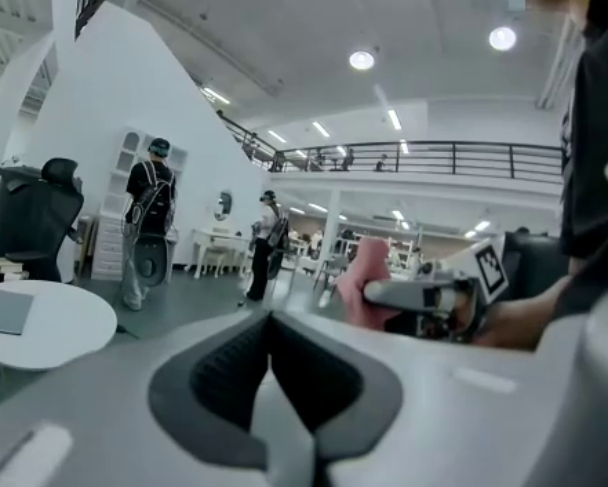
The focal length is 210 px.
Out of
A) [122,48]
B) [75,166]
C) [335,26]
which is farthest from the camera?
[335,26]

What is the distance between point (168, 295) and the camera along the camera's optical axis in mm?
2202

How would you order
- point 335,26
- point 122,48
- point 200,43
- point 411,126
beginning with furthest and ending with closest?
point 411,126 > point 200,43 > point 335,26 > point 122,48

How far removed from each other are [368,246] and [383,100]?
7.447 meters

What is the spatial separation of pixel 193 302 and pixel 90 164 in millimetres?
2201

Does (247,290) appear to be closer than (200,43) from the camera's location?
Yes

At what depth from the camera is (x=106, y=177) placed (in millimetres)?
1808

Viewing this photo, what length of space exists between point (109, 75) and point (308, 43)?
16.311 feet

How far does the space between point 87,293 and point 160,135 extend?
2.711m

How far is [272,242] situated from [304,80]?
19.424ft

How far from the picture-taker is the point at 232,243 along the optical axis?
11.967 feet

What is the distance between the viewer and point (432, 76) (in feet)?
13.439

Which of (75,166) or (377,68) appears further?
(377,68)

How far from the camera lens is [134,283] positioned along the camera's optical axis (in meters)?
1.606

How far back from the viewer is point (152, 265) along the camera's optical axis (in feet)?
5.234

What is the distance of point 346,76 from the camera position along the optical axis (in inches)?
196.50

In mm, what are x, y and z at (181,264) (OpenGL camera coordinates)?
(-1998, -402, -3078)

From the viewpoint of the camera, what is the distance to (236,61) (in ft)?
15.996

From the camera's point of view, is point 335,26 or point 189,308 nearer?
point 189,308

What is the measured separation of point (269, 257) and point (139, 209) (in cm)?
179.6

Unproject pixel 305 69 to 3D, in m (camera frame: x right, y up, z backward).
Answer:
(0.247, 5.273, -5.057)

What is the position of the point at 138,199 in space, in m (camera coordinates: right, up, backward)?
(-1.451, 0.348, -1.444)

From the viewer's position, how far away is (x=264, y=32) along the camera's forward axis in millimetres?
3777
